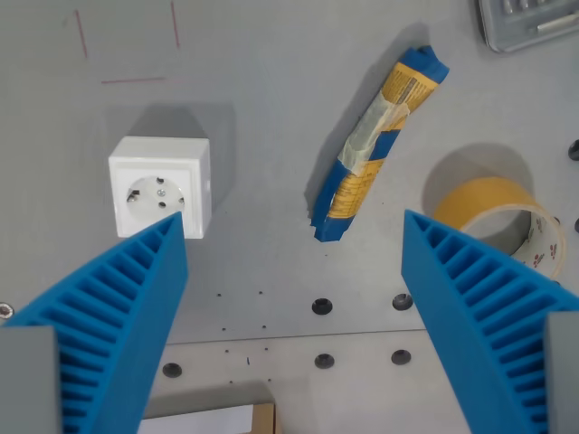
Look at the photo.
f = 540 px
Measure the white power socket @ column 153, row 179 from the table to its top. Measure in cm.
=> 5.1 centimetres.
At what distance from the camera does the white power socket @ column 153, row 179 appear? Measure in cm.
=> 39.0 centimetres.
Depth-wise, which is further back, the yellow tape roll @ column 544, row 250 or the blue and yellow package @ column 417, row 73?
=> The yellow tape roll.
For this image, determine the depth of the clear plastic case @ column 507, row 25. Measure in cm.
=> 36.8 centimetres.
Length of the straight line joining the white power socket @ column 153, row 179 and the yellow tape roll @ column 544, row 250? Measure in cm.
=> 30.0 centimetres.
